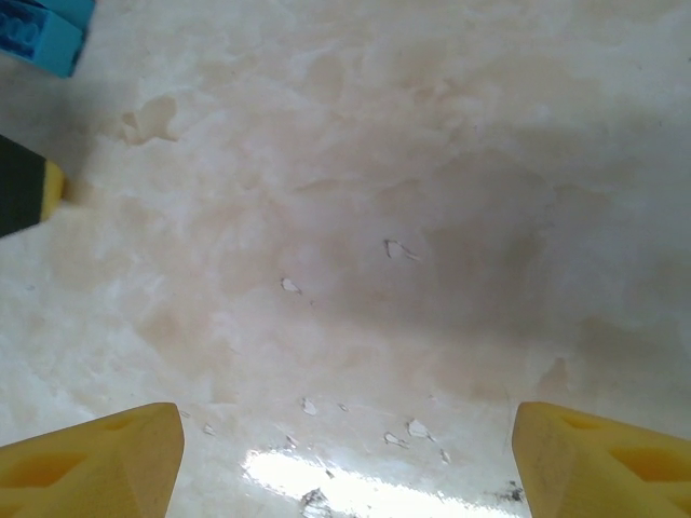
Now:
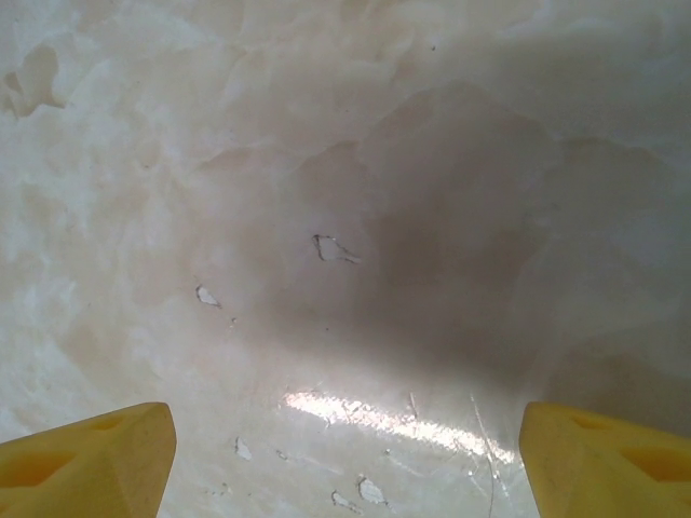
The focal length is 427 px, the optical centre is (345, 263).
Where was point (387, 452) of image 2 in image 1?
[432, 397]
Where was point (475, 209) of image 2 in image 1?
[500, 226]
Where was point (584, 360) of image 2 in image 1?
[570, 322]
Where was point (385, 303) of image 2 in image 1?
[436, 288]
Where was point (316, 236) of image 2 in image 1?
[386, 241]
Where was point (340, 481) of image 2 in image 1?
[392, 424]
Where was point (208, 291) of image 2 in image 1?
[292, 282]
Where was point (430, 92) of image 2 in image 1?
[472, 152]
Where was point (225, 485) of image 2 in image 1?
[289, 438]
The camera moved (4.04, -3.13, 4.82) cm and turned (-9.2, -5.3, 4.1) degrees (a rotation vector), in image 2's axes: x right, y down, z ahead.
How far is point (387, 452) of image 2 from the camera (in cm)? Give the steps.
Same point in image 1: (432, 397)
Lens distortion: small
Corrected for the turn = (432, 397) rotated by (9.2, 5.3, -4.1) degrees = (477, 319)
Shift in y = 319 − 452 = -133 px
Pixels from centre = 319 − 263 = 56 px
Depth = (focal length × move down − pixels from centre × move ahead) / shift = (427 × (-3.13) − 56 × 4.82) / (-133) = (-1336.51 − 269.92) / (-133) = -1606.43 / (-133) = 12.1 cm
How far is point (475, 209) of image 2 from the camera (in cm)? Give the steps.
Same point in image 1: (500, 226)
Lens distortion: small
Corrected for the turn = (500, 226) rotated by (9.2, 5.3, -4.1) degrees = (546, 139)
Shift in x = 546 − 475 = 71 px
Pixels from centre = 546 − 345 = 201 px
Depth = (focal length × move right − pixels from centre × move ahead) / shift = (427 × 4.04 − 201 × 4.82) / 71 = (1725.08 − 968.82) / 71 = 756.26 / 71 = 10.7 cm
